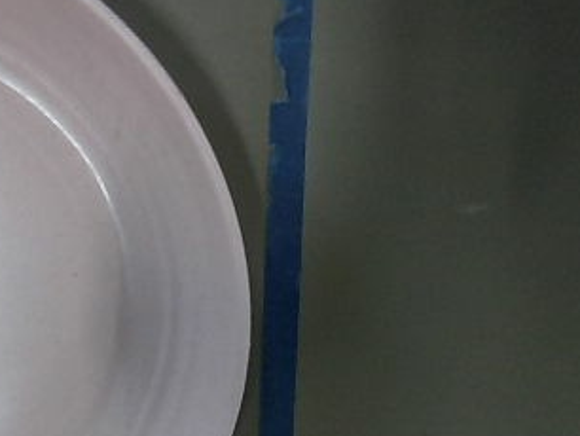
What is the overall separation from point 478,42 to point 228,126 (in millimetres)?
68

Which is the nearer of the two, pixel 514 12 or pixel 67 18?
pixel 67 18

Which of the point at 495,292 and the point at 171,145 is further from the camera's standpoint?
the point at 495,292

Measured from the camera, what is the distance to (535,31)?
23.8 centimetres

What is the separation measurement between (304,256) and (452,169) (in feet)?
0.148

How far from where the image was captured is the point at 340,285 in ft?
0.793

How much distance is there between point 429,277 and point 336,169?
0.129 feet

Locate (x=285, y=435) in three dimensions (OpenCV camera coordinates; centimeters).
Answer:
(-0.1, 6.1, 24.6)

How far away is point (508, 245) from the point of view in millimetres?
246

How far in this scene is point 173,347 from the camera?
23.6 cm

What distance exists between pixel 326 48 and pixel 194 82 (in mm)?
35

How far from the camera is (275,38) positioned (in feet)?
0.754

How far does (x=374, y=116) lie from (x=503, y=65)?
0.116 ft

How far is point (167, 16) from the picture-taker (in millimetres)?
226

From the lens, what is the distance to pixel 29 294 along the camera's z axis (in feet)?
0.757

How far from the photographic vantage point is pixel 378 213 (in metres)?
0.240

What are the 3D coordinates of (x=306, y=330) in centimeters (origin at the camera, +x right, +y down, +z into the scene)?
(0.4, 3.1, 24.2)

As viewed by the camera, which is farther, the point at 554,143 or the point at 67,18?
the point at 554,143

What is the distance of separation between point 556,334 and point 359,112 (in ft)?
0.272

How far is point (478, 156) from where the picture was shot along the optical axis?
24.1cm

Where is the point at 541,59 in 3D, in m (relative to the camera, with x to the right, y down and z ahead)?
(0.064, -0.041, 0.239)
